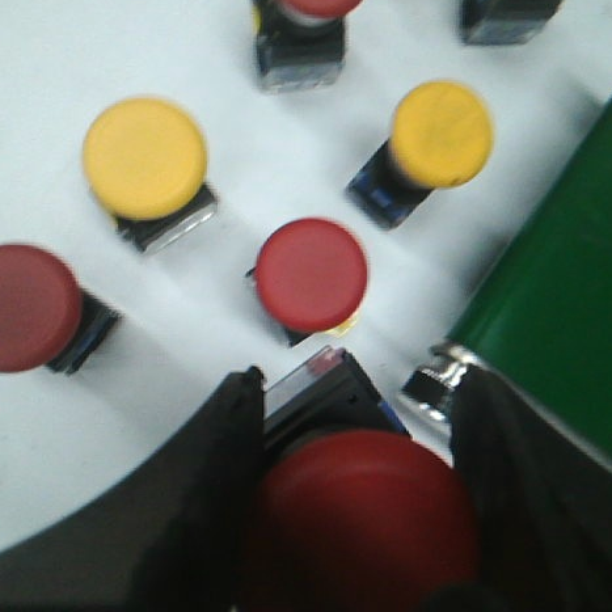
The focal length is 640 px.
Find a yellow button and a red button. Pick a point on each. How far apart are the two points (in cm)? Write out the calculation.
Yellow button: at (144, 159), depth: about 20.5 cm
Red button: at (13, 298), depth: about 19.4 cm
Difference across the image: about 5.6 cm
Depth difference = 20.5 - 19.4 = 1.1 cm
Distance = sqrt(difference across the image^2 + depth difference^2) = sqrt(5.6^2 + 1.1^2) = 5.7 cm
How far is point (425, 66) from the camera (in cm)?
31.0
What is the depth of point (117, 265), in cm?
27.3
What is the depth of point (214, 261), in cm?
28.1
